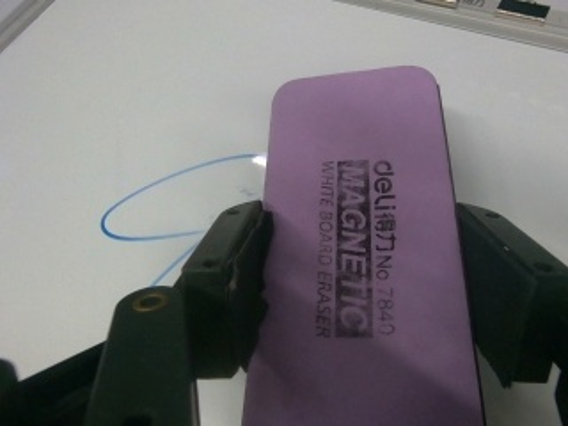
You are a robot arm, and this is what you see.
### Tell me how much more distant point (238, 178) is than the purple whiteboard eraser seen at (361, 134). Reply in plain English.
Relative to the camera, point (238, 178) is deeper than the purple whiteboard eraser seen at (361, 134) by 5.2 cm.

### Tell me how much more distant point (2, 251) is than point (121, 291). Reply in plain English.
Relative to the camera, point (2, 251) is deeper than point (121, 291) by 2.2 cm.

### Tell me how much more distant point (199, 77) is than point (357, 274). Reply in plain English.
Relative to the camera, point (199, 77) is deeper than point (357, 274) by 9.1 cm.

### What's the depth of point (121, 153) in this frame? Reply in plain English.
From where the picture was taken, point (121, 153) is about 16.6 cm away.

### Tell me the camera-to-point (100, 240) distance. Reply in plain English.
The estimated depth of point (100, 240) from the camera is 15.0 cm.

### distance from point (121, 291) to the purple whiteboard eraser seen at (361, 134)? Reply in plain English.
Measured in 3D, the distance from point (121, 291) to the purple whiteboard eraser seen at (361, 134) is 9.9 cm.

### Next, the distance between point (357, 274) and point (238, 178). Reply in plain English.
The vector from point (357, 274) to point (238, 178) has a length of 7.6 cm.

